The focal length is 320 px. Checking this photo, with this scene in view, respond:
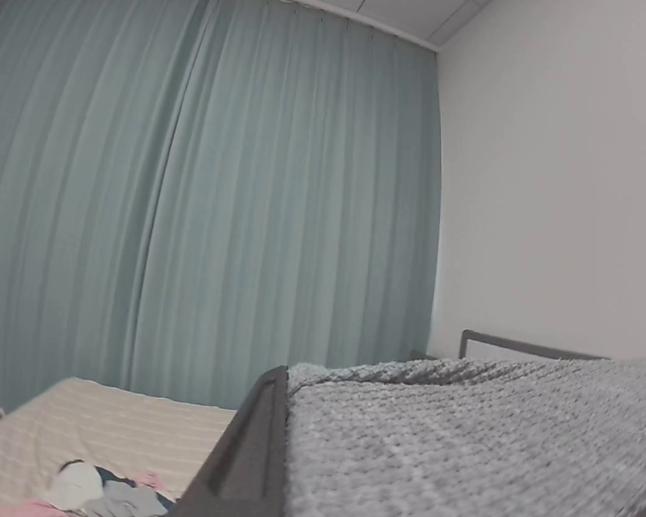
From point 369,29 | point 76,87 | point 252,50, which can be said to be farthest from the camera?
point 369,29

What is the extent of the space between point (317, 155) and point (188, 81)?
86.6 cm

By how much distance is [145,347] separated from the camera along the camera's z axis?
143.7 cm

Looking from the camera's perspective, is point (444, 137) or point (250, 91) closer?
point (250, 91)

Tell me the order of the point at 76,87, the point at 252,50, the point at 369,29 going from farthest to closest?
the point at 369,29
the point at 252,50
the point at 76,87

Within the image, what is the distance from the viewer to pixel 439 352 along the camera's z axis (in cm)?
191.3

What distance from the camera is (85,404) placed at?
1023mm

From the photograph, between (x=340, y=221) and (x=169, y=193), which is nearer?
(x=169, y=193)

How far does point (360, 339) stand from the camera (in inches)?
73.22

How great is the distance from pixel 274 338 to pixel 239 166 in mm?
940

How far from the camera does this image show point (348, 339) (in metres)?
1.824

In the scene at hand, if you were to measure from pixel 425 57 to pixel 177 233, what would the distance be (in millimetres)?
2215

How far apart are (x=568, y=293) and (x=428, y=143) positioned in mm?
1364

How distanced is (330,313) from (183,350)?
0.803 metres

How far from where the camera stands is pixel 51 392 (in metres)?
0.997

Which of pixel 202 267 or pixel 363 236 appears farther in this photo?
pixel 363 236

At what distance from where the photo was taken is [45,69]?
121.2 cm

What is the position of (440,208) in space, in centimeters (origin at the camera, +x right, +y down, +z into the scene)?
(80.1, -32.3, 208.6)

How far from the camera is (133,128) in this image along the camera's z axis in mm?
1412

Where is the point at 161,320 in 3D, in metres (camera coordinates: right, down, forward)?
(-0.796, 0.330, 1.467)

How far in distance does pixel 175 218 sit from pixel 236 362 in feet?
2.648

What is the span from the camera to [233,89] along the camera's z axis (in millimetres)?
1604

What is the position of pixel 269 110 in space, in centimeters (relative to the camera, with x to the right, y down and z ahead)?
(-29.9, -85.2, 168.3)
